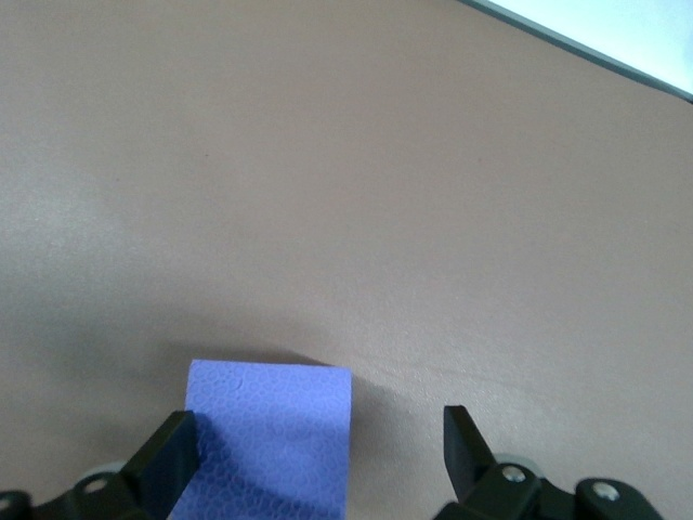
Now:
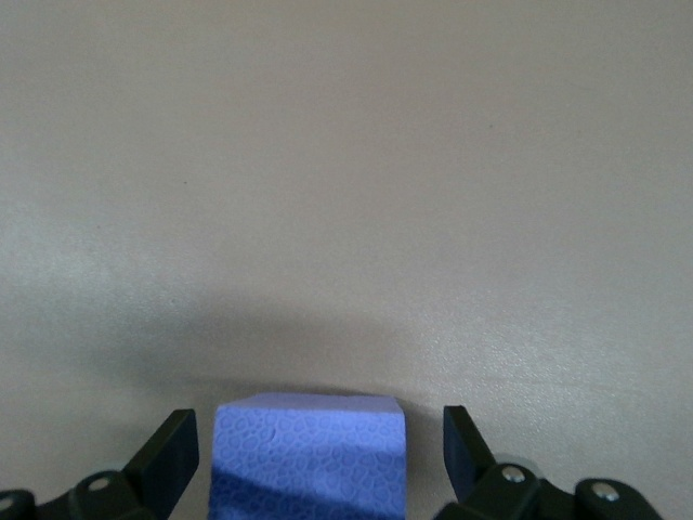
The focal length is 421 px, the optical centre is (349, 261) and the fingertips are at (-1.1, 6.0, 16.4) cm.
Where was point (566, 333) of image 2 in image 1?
[513, 342]
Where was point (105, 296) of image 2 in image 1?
[109, 251]
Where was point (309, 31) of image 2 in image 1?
[338, 43]
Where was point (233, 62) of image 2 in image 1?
[266, 55]
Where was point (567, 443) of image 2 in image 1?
[499, 433]
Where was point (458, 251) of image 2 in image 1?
[436, 260]
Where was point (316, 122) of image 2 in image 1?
[333, 125]
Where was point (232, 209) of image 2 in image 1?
[246, 187]
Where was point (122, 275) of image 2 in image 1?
[134, 228]
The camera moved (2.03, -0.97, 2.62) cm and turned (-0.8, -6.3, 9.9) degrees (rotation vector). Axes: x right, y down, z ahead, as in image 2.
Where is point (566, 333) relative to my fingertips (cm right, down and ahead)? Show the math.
Match in image 1: (513, 342)
Lens distortion: small
With the camera's turn undone = (513, 342) rotated by (0.8, 6.3, -9.9) degrees = (580, 305)
Shift in y = 305 - 333 = -28 px
Pixels from centre = 305 - 261 = 44 px
Depth = (focal length × move down - pixels from centre × move ahead) / shift = (421 × (-0.97) - 44 × 2.62) / (-28) = (-408.37 - 115.28) / (-28) = -523.65 / (-28) = 18.7 cm
Right of the camera ≈ 9.8 cm
Down from the camera ≈ 3.2 cm
Offset = (right, down, depth) - fingertips = (9.8, 3.2, 18.7) - (-1.1, 6.0, 16.4) = (10.9, -2.8, 2.3) cm
Between the fingers? no
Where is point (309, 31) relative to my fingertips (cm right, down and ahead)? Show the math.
Match in image 1: (338, 43)
Lens distortion: small
With the camera's turn undone = (338, 43) rotated by (0.8, 6.3, -9.9) degrees = (346, 37)
Shift in x = 346 - 309 = 37 px
Pixels from centre = 346 - 349 = -3 px
Depth = (focal length × move right - pixels from centre × move ahead) / shift = (421 × 2.03 - (-3) × 2.62) / 37 = (854.63 - (-7.86)) / 37 = 862.49 / 37 = 23.3 cm
Right of the camera ≈ -2.2 cm
Down from the camera ≈ -12.9 cm
Offset = (right, down, depth) - fingertips = (-2.2, -12.9, 23.3) - (-1.1, 6.0, 16.4) = (-1.1, -18.9, 6.9) cm
Between the fingers? no
